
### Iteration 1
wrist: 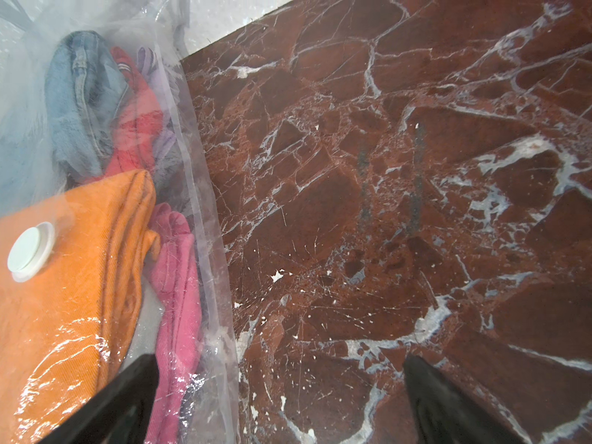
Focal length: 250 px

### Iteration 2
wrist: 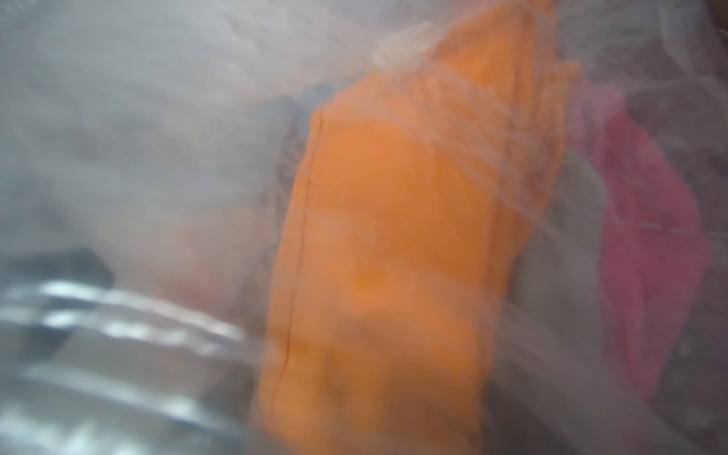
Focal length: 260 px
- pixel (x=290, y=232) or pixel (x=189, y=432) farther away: Pixel (x=290, y=232).
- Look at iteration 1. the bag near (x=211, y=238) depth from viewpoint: 0.284 meters.
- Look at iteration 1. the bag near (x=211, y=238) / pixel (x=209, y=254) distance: 0.018 meters.
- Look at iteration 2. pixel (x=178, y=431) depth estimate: 0.151 meters.
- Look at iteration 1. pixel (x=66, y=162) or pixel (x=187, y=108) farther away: Pixel (x=187, y=108).
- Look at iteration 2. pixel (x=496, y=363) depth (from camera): 0.095 meters.
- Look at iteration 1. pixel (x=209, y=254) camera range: 0.277 meters.
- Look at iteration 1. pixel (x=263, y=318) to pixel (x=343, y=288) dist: 0.080 meters.
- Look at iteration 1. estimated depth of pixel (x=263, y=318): 0.239 meters.
